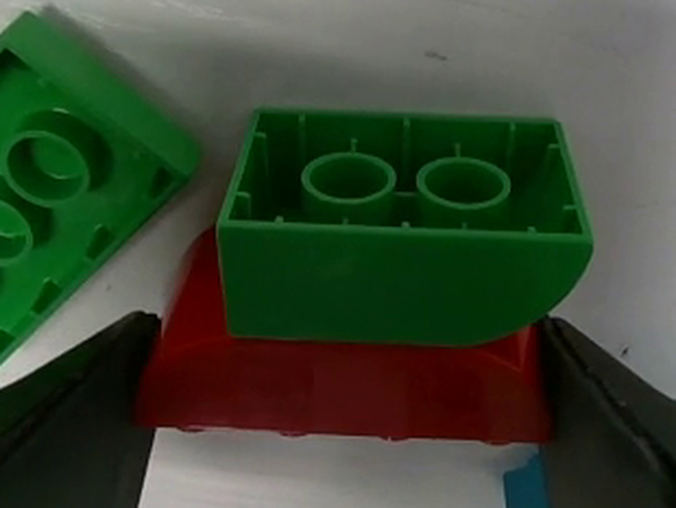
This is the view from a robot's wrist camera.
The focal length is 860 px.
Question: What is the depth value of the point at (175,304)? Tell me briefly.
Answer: Depth: 13.5 cm.

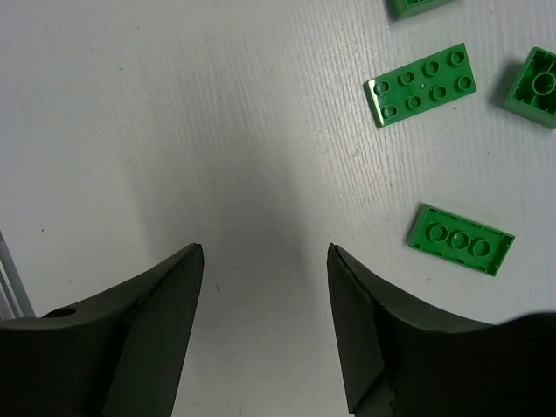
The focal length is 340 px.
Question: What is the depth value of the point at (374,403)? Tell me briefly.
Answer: Depth: 8.1 cm.

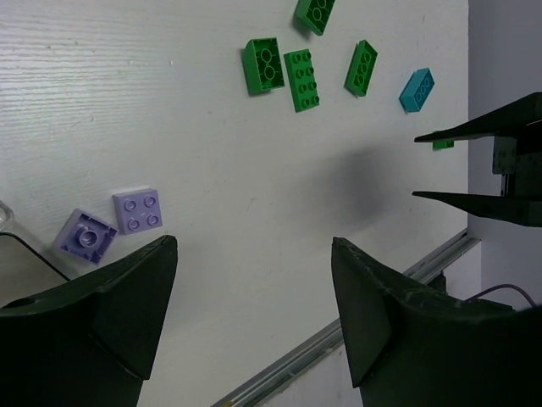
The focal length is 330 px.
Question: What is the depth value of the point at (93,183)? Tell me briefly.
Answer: Depth: 26.4 cm.

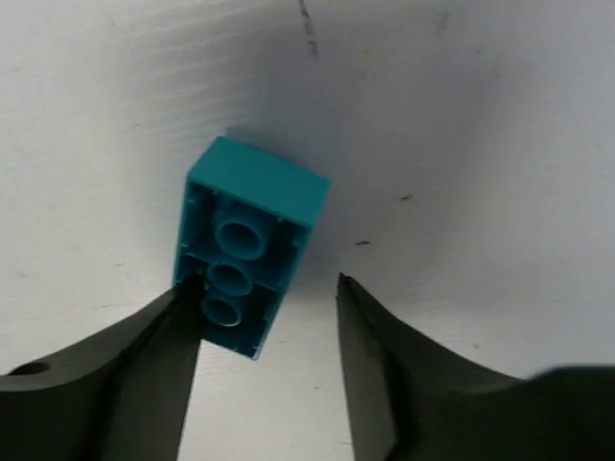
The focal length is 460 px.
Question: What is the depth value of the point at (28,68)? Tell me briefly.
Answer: Depth: 11.0 cm.

